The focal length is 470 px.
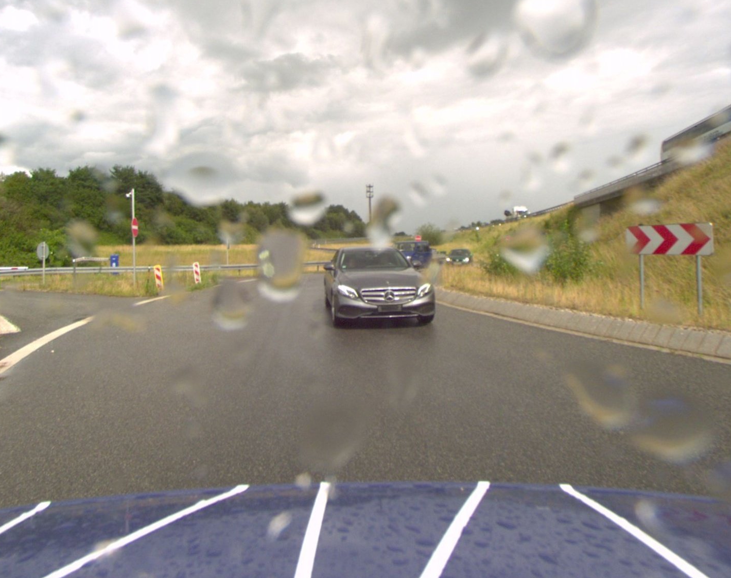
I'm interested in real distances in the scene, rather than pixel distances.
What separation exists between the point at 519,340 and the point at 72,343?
297 inches

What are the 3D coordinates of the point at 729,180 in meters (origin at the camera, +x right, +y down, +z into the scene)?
(11.48, -3.55, 15.82)

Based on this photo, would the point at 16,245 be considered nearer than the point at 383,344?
No

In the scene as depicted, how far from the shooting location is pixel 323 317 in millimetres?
10553

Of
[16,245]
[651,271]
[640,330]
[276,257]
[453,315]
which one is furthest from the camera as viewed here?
[276,257]

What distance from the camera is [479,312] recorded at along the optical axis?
10419mm

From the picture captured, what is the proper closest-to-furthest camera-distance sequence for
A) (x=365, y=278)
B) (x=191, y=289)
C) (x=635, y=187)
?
(x=365, y=278), (x=191, y=289), (x=635, y=187)

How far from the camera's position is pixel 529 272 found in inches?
630

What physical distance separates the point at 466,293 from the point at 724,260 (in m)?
5.43

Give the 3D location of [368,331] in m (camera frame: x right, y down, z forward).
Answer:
(-0.01, 0.74, 8.61)

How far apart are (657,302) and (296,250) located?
70141mm

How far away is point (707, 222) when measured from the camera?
1279cm

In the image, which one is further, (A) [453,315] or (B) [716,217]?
(B) [716,217]

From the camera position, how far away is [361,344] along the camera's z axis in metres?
7.82

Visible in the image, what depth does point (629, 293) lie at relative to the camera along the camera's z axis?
439 inches

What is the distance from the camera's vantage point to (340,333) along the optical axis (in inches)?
340

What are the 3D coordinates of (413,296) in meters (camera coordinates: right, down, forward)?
(0.77, 0.11, 8.31)

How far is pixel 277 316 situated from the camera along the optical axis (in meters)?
10.8

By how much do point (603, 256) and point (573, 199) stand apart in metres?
49.8

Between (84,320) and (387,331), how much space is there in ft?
23.5

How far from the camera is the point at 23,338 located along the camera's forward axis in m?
8.09

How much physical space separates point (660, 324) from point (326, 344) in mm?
5355

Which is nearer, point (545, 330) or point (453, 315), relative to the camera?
point (545, 330)
